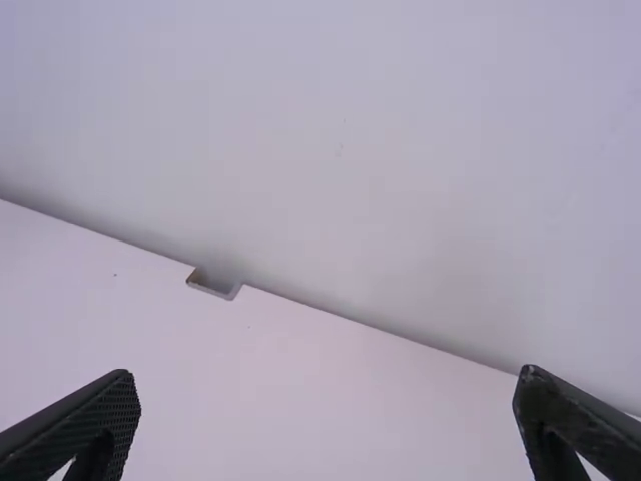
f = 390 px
| more remote of point (199, 207) and point (120, 40) | Point (199, 207) |
| camera range to point (498, 166) | 34.2 cm |
| straight-line distance point (175, 135) to point (368, 227) | 23.1 cm |
| viewer distance to point (607, 458) | 6.4 cm |
| camera-to-point (58, 151) distance | 49.1 cm |
| point (368, 227) z distance from camera | 42.0 cm |
| point (175, 135) observed depth | 42.6 cm |
